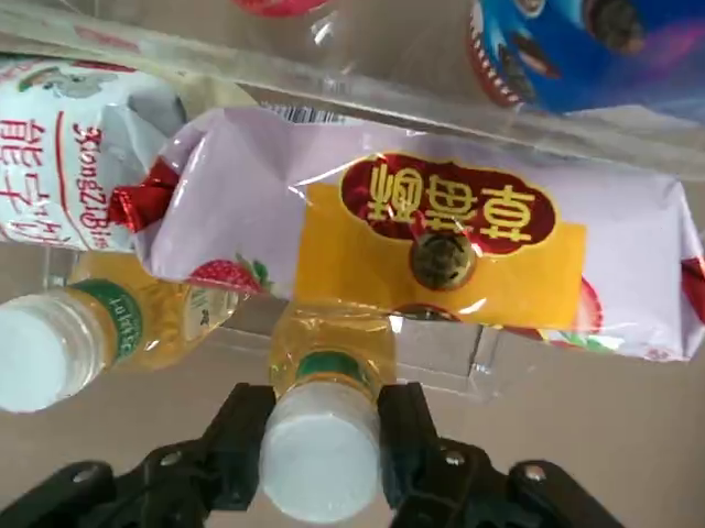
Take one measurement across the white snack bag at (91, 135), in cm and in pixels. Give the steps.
Actual size ≈ 5.8 cm
Edges: (87, 248), (94, 65)
Size in pixels = √((94 − 87)² + (248 − 65)²) = 183 px
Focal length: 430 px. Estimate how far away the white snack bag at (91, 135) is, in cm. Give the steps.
Depth = focal length × actual size / size in pixels = 430 × 5.8 / 183 = 13.6 cm
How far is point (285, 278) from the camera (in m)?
0.120
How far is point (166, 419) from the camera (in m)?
0.325
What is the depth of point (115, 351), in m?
0.171
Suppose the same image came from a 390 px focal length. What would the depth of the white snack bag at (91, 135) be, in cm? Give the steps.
Depth = focal length × actual size / size in pixels = 390 × 5.8 / 183 = 12.4 cm
